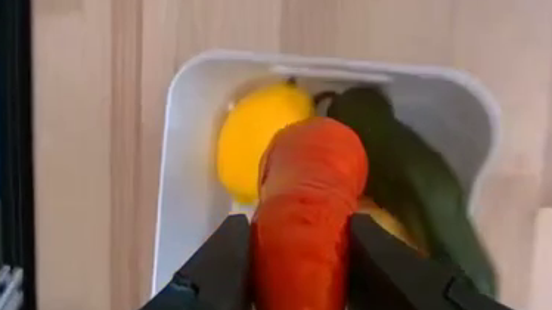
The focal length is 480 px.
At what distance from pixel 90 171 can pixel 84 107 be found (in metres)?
0.046

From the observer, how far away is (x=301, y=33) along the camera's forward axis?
0.279m

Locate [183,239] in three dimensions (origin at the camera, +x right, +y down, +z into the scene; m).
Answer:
(-0.048, 0.044, 0.247)

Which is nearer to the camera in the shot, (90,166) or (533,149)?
(533,149)

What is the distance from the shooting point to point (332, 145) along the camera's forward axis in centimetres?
12.3

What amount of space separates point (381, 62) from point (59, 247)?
26.0 centimetres

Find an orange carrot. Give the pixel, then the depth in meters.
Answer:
(306, 239), 0.090 meters

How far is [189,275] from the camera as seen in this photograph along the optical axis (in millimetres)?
74

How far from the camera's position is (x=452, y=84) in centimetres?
25.4

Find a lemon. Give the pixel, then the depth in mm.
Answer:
[256,135], 236 mm

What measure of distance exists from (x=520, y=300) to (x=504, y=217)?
44mm

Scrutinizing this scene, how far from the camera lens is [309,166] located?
11.3cm

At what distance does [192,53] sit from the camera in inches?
11.82

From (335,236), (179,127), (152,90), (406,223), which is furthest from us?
(152,90)

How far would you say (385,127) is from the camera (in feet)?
0.694

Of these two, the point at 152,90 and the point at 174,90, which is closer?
the point at 174,90

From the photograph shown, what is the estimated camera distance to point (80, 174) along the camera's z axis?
0.333 meters

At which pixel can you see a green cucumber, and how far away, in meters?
(416,176), 0.198 meters

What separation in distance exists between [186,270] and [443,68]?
0.218 metres

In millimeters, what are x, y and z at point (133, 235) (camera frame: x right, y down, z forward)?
(-98, 55, 324)
